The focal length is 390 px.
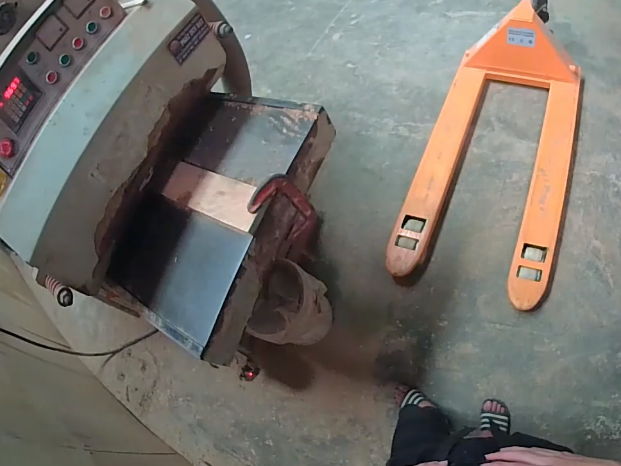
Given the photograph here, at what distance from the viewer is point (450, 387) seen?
1.426 metres

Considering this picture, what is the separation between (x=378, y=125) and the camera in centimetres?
215.5

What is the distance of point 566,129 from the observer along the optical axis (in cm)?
151.8

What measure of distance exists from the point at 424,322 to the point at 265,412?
2.854 feet

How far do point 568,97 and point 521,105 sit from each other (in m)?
0.266

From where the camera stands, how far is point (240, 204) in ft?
2.977

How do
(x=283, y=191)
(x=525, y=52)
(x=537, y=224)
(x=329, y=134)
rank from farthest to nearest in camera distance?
(x=525, y=52) > (x=537, y=224) > (x=329, y=134) > (x=283, y=191)

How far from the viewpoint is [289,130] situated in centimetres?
99.1

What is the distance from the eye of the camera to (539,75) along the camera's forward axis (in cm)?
170.7

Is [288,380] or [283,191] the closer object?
[283,191]

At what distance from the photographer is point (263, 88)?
274.5 cm

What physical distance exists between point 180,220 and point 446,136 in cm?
136.6

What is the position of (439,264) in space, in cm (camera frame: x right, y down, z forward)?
(55.5, 14.2, 164.8)

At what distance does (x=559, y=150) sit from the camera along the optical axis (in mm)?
1503

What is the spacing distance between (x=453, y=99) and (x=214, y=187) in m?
1.488

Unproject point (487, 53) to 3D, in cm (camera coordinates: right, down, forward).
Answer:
(92.6, -97.9, 181.3)

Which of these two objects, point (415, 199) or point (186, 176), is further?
point (415, 199)

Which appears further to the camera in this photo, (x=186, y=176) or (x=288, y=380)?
(x=288, y=380)

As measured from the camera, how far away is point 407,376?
4.979 feet

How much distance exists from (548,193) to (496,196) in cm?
26.0

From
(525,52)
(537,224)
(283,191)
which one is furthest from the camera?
(525,52)

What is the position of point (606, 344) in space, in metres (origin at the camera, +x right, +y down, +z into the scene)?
(1.131, 0.510, 1.210)

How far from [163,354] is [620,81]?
10.178ft
